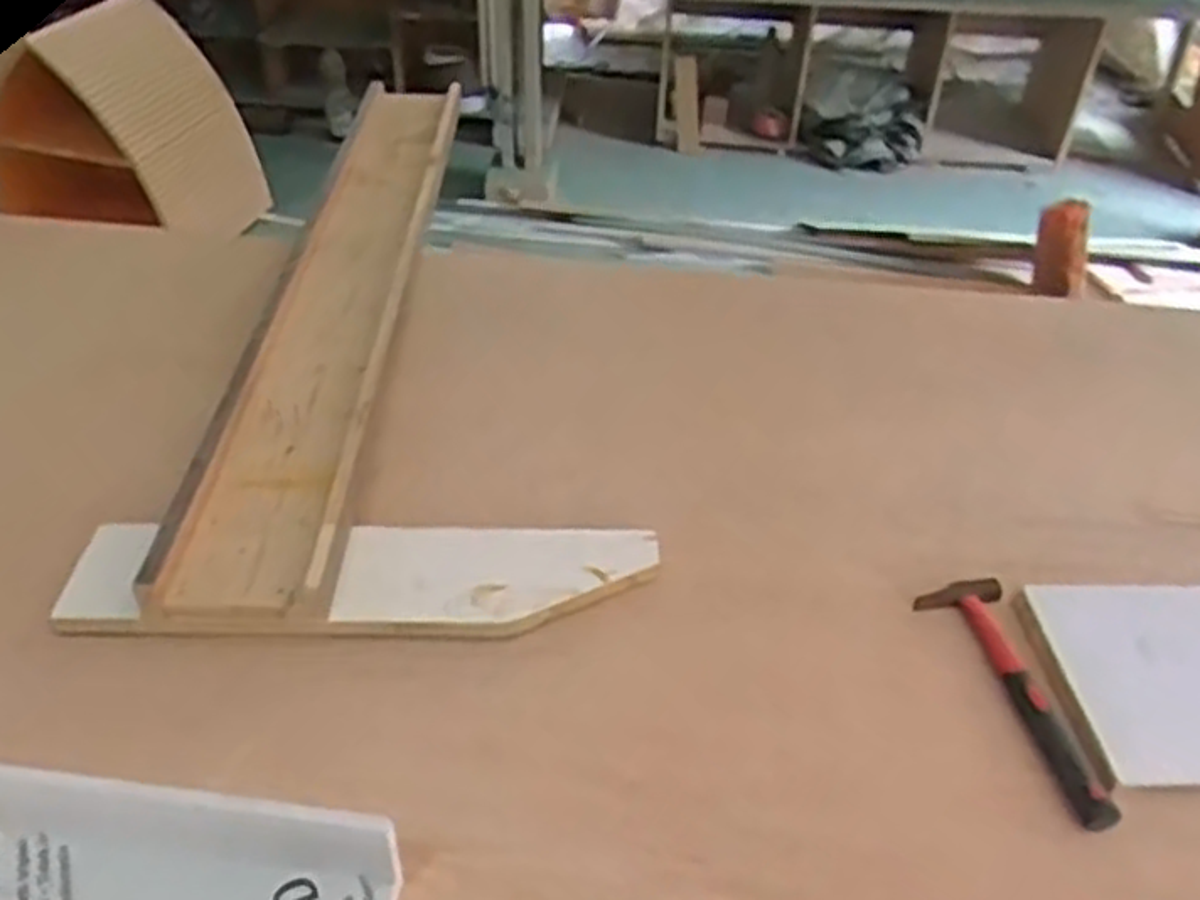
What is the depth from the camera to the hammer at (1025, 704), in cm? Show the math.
Opposite edges: (942, 588), (1120, 819)
Physical size across the view ≈ 23.2 cm
Size in pixels = √((1120 − 942)² + (819 − 588)²) = 292 px
Focal length ≈ 1040 px
Depth = focal length × physical size ÷ size in pixels = 1040 × 23.2 ÷ 292 = 82.6 cm
